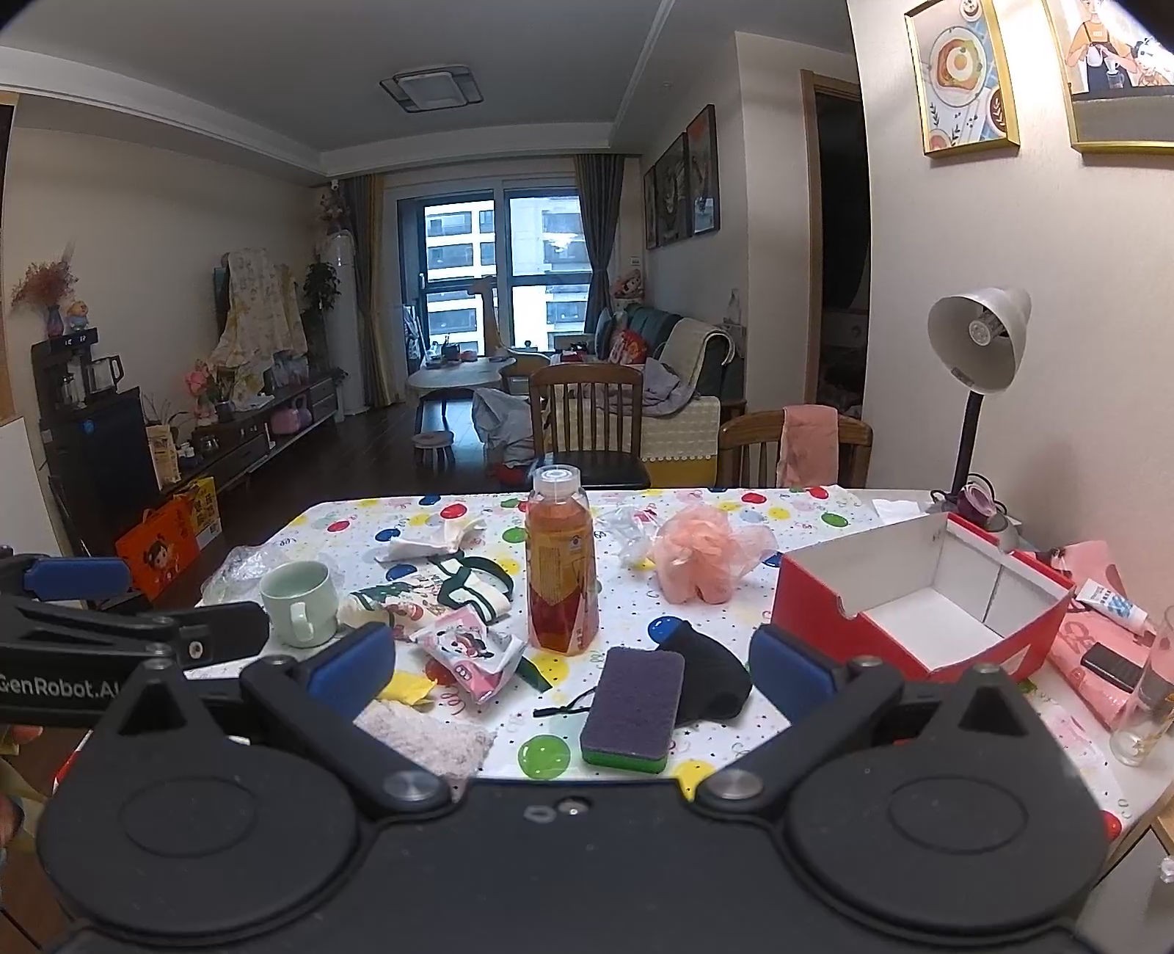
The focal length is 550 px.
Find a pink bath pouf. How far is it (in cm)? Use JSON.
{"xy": [698, 551], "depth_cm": 57.3}
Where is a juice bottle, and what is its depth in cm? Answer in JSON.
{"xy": [560, 561], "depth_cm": 49.3}
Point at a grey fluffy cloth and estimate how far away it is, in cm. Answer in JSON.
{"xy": [430, 738], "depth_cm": 40.2}
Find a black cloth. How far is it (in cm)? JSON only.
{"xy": [708, 678], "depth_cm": 45.3}
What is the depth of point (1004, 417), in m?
0.77
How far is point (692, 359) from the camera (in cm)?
230.6
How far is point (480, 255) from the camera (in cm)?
476.4
